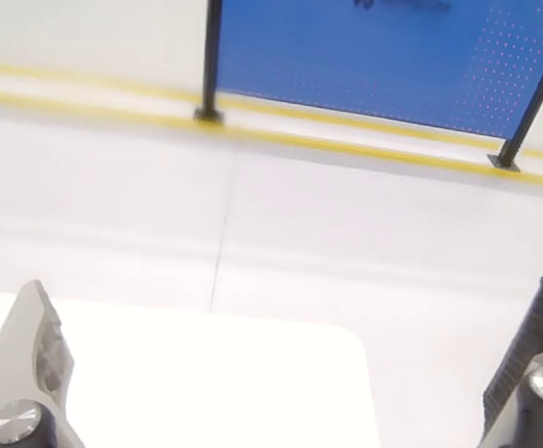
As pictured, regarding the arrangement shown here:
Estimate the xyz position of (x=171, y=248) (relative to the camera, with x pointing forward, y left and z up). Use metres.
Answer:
(1.491, 0.322, -0.078)

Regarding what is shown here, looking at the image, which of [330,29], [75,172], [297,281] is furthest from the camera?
[330,29]

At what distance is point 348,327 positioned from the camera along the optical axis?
1326 millimetres

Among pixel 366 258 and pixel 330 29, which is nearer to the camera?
pixel 366 258

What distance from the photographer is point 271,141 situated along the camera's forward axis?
2041 millimetres

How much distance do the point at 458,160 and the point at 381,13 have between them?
2.385 feet

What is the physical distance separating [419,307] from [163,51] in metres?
1.513

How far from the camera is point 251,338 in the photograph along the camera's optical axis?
1.533 ft

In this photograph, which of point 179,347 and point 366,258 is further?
point 366,258

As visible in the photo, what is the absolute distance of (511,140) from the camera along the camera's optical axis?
2225mm

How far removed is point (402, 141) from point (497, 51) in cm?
54.9

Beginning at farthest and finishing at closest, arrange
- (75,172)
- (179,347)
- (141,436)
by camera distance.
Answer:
(75,172) > (179,347) > (141,436)

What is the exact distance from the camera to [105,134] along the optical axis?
75.88 inches

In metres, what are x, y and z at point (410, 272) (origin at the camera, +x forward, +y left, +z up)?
(1.548, -0.454, -0.160)

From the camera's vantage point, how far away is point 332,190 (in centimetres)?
183.4

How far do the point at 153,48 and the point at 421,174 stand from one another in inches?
49.92

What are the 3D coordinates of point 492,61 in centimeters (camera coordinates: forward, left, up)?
(202.8, -95.2, 71.1)

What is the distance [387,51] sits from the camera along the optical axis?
2027 millimetres

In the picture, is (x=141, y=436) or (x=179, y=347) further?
(x=179, y=347)

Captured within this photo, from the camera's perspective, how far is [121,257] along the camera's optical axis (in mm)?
1440

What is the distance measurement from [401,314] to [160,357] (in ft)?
3.579

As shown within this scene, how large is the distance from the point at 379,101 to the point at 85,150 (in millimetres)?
1266

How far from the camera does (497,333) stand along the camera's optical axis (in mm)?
1380
